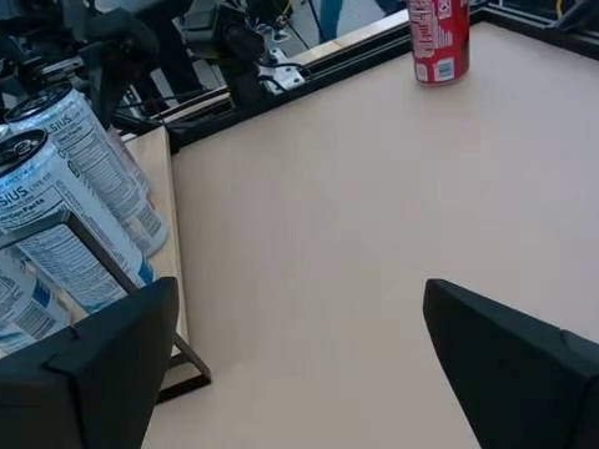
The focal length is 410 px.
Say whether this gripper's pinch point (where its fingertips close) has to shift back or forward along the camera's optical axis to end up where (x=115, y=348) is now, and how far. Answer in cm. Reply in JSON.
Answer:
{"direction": "back", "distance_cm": 4.3}

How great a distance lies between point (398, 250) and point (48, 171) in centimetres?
26.9

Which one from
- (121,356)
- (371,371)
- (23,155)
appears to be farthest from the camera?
(371,371)

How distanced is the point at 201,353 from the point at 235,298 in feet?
0.188

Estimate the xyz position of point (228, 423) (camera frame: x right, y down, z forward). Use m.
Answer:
(-0.050, 0.141, 0.278)

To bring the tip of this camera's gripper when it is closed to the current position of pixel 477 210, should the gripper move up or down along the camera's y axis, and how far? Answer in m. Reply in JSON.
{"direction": "up", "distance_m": 0.032}

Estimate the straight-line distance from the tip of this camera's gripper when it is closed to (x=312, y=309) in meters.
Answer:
0.226

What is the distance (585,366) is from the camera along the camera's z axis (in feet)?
0.213

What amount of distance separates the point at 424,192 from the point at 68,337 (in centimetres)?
36.6

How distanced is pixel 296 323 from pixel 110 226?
161 millimetres

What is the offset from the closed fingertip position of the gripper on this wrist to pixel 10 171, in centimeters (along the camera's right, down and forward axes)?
(-15.8, -4.9, 9.5)

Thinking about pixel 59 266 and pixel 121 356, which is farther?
pixel 59 266

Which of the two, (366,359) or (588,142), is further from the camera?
(588,142)

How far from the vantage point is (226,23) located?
1.754ft

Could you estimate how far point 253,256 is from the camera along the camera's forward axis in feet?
1.301

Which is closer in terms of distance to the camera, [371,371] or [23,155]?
[23,155]

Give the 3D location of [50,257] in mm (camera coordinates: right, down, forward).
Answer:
(-153, 20, 233)

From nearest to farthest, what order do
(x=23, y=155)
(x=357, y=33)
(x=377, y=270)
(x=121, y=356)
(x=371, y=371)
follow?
(x=121, y=356)
(x=23, y=155)
(x=371, y=371)
(x=377, y=270)
(x=357, y=33)

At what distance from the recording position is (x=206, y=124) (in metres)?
0.609

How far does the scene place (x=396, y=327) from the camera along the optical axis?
299mm

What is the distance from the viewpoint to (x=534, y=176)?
37.0cm

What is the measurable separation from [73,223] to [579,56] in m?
0.553

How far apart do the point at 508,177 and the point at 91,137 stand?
1.170 feet

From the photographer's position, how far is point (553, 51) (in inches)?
19.93

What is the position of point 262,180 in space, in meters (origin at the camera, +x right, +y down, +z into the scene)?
(-0.046, -0.054, 0.489)

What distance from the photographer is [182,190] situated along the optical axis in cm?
52.7

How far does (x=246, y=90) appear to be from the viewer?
606 mm
